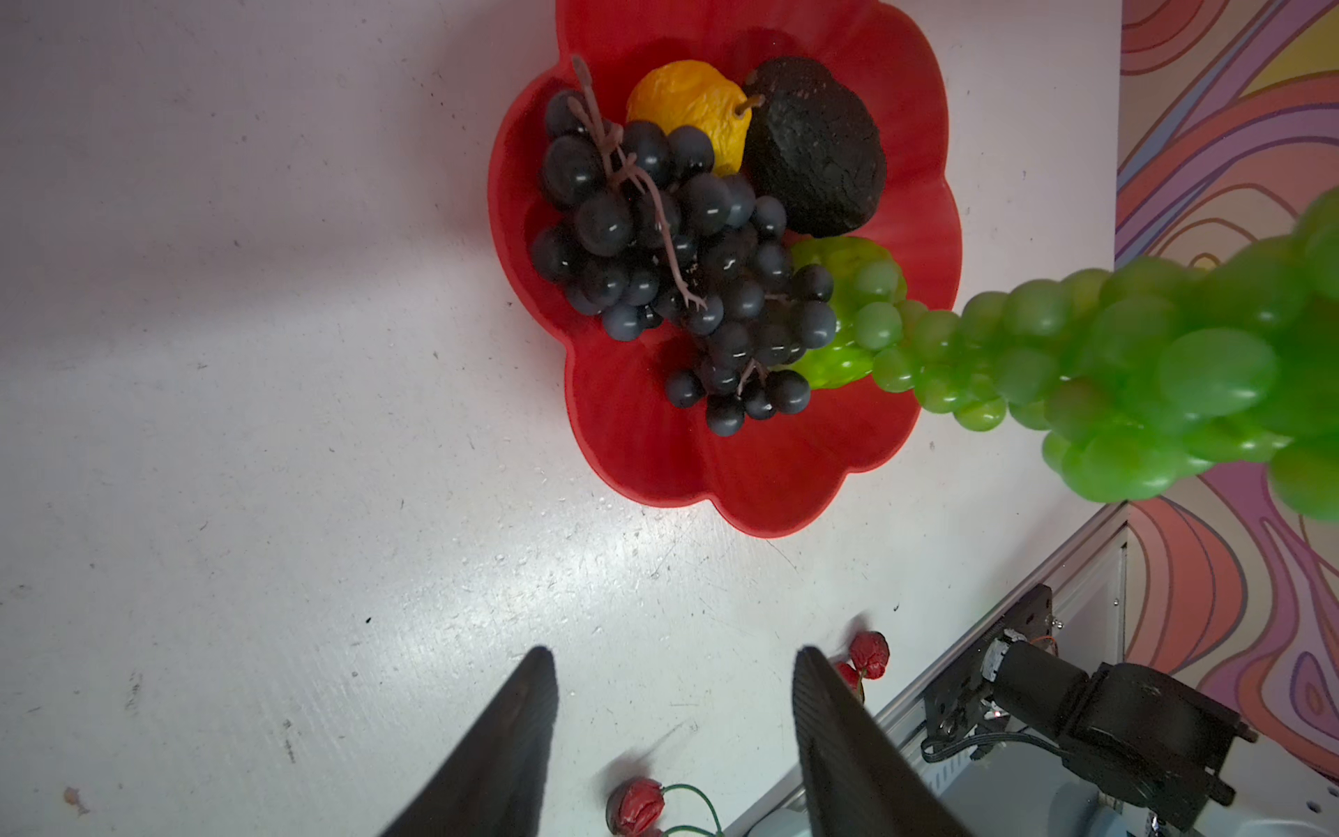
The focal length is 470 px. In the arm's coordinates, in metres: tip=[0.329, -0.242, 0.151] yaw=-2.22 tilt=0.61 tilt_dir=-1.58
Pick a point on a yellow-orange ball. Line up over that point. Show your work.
Yellow-orange ball: pixel (689, 109)
Where the gripper would land: (518, 498)
Error right in the image ≈ 0.056 m
Error up in the image ≈ 0.147 m
Image right, in the arm's axes = (cos(yaw), sin(yaw)) = (cos(-2.22), sin(-2.22)) = (-0.605, -0.797)
Image up, in the arm's axes = (-sin(yaw), cos(yaw)) = (0.797, -0.605)
Move = error right × image right + error up × image up = 0.056 × (-0.605, -0.797) + 0.147 × (0.797, -0.605) = (0.083, -0.134) m
Target = tip + move = (0.329, -0.242) + (0.083, -0.134) = (0.412, -0.376) m
Length of the move = √(0.083² + (-0.134)²) = 0.158 m
Lined up already (within 0.02 m)? 0.158 ≥ 0.02, so no
